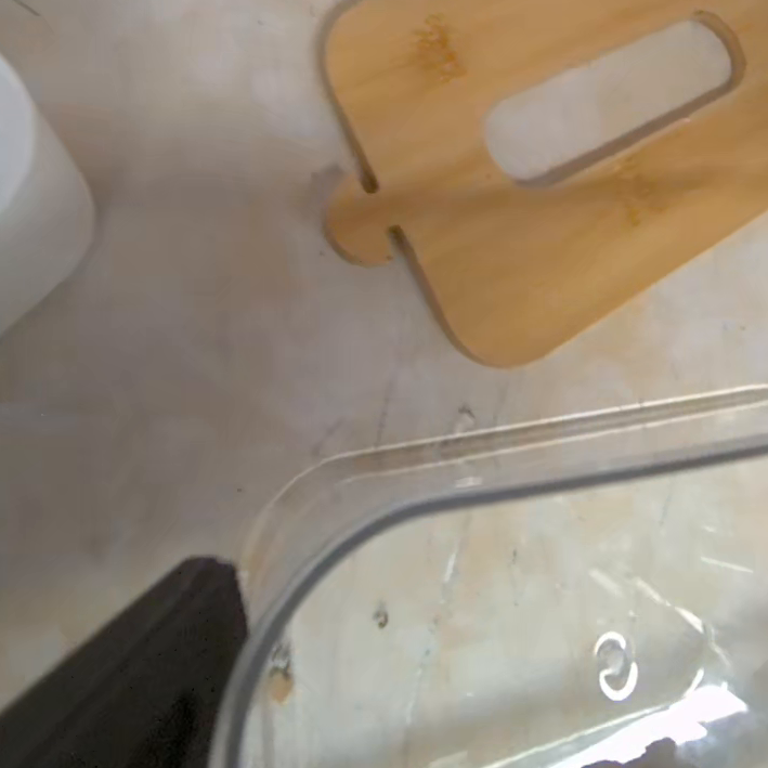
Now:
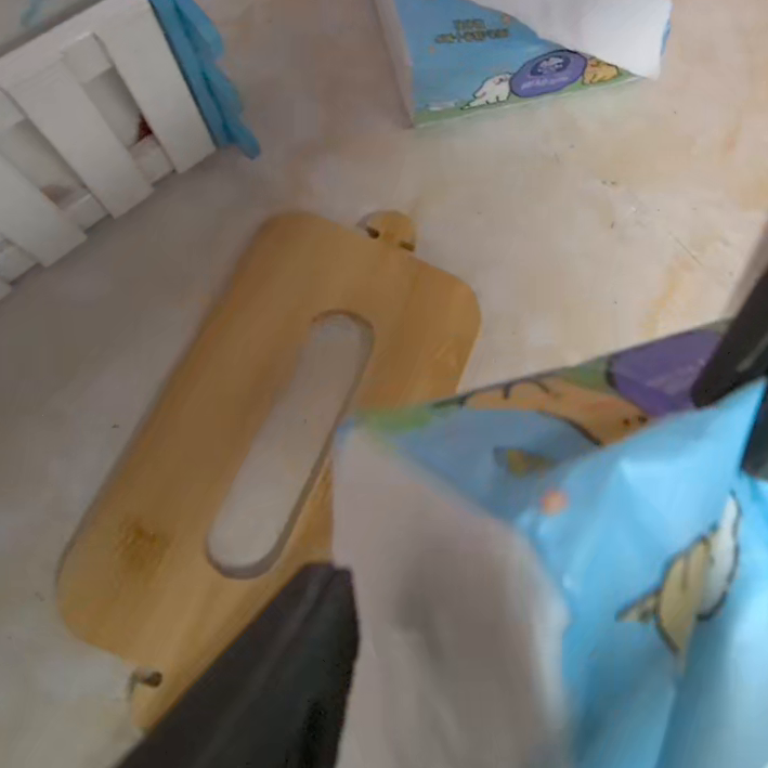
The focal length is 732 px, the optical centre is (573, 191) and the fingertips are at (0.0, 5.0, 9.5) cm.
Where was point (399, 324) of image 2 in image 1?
[767, 88]
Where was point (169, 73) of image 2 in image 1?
out of view
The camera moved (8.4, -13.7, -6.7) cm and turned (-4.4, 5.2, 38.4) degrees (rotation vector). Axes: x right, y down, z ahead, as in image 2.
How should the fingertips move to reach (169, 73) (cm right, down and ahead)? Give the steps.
Same point in image 1: out of view, so can't triangulate
Estimated depth ≈ 27.9 cm
Right of the camera ≈ -15.5 cm
Down from the camera ≈ -4.2 cm
Offset = (right, down, depth) - fingertips = (-15.5, -4.2, 27.9) - (0.0, 5.0, 9.5) = (-15.5, -9.2, 18.4) cm
Between the fingers? no
